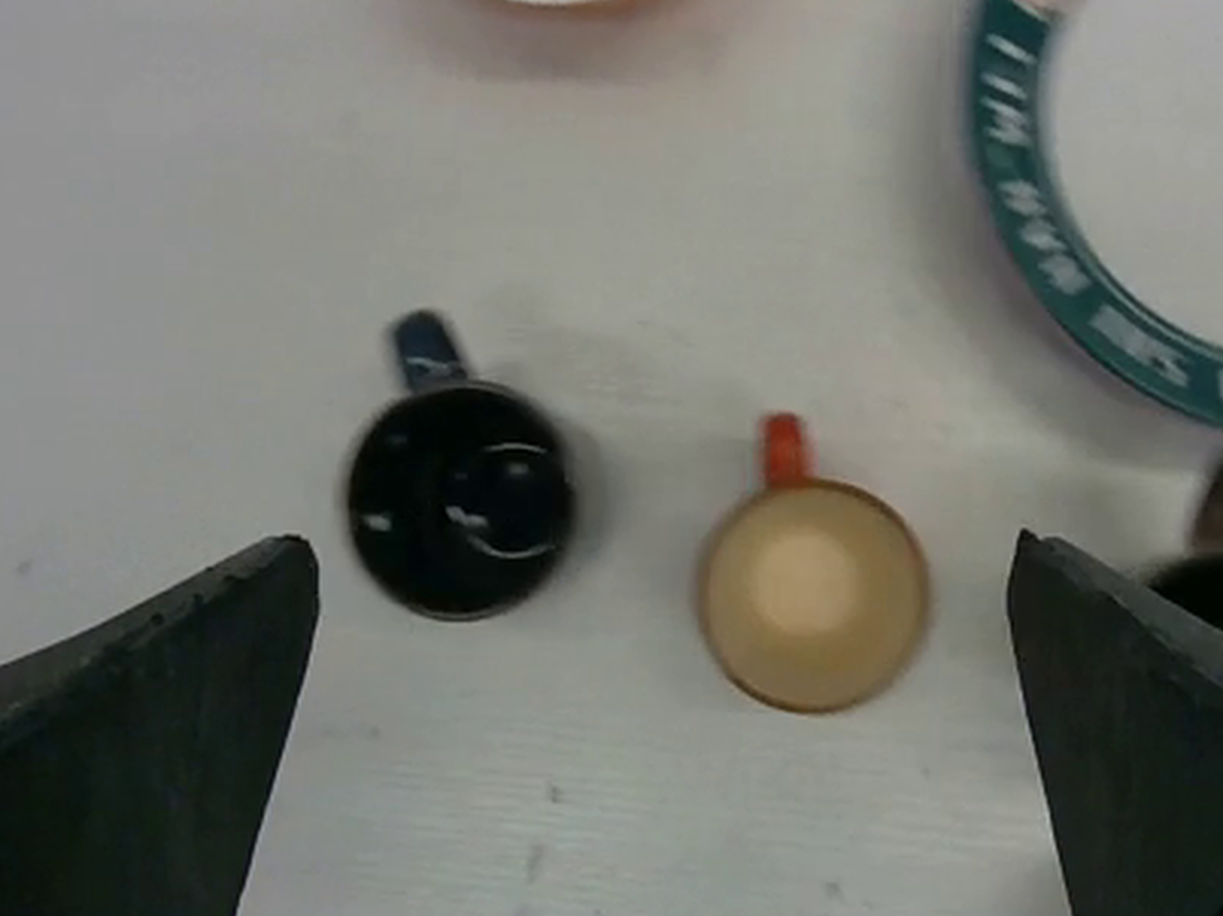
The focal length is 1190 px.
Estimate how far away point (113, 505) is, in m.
0.39
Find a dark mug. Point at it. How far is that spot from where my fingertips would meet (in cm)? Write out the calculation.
Where the fingertips would meet: at (651, 626), depth: about 14.8 cm
Dark mug: at (459, 480), depth: about 37.6 cm
Forward = object depth - fingertip depth = 37.6 - 14.8 = 22.8 cm
Right of the fingertips: about -7.3 cm
Down from the fingertips: about -0.9 cm
Straight-line distance = sqrt(forward^2 + right^2 + down^2) = sqrt(22.8^2 + (-7.3)^2 + (-0.9)^2) = 24.0 cm
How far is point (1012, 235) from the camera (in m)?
0.33
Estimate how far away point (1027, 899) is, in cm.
36.9
